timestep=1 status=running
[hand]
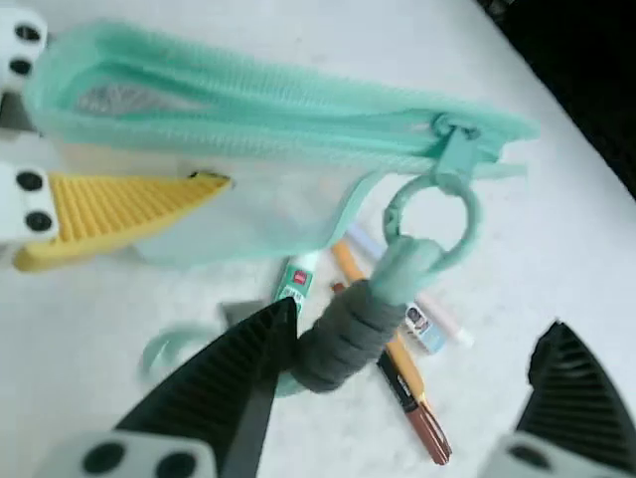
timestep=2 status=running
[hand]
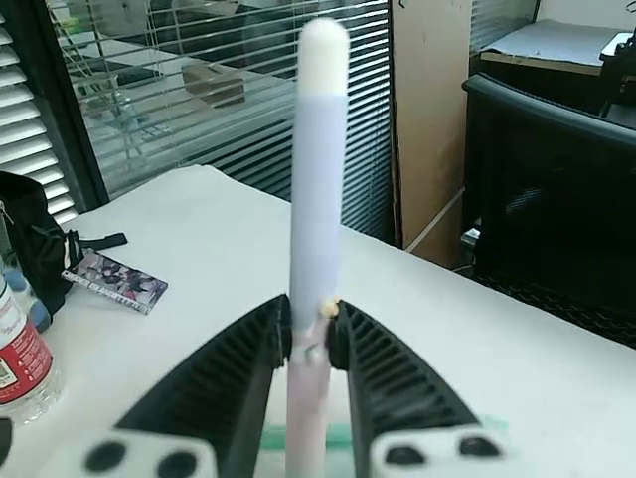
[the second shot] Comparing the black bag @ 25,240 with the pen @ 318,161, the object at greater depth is the black bag.
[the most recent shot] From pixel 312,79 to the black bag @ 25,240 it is 0.42 m.
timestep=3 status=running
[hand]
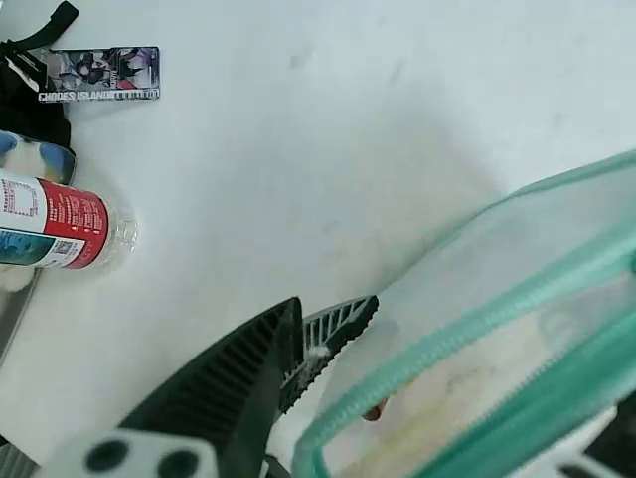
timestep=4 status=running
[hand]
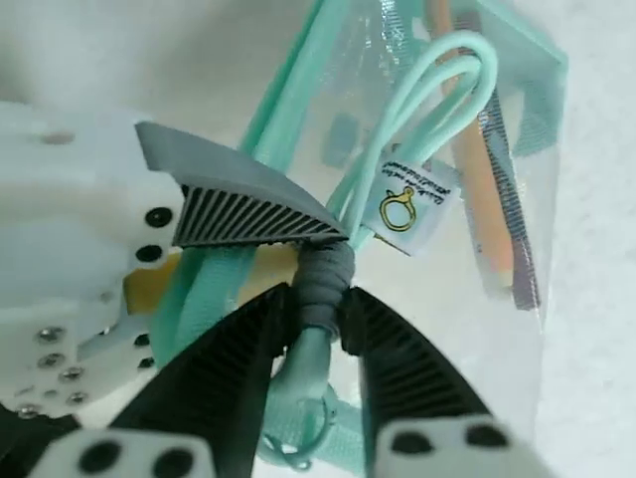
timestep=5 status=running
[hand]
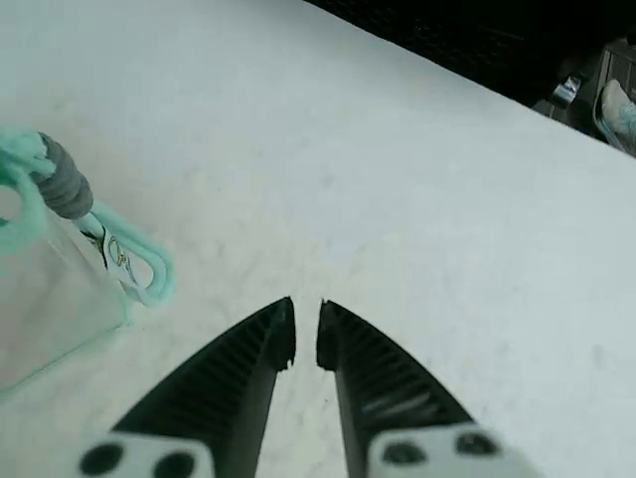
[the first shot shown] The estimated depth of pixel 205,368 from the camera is 0.10 m.
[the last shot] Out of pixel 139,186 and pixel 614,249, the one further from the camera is pixel 614,249.
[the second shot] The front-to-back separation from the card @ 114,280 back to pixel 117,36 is 0.14 m.
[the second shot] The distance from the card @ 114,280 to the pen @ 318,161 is 0.45 m.
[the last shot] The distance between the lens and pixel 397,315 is 0.34 m.
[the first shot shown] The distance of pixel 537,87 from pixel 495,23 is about 0.08 m.
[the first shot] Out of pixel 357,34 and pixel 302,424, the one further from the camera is pixel 357,34.
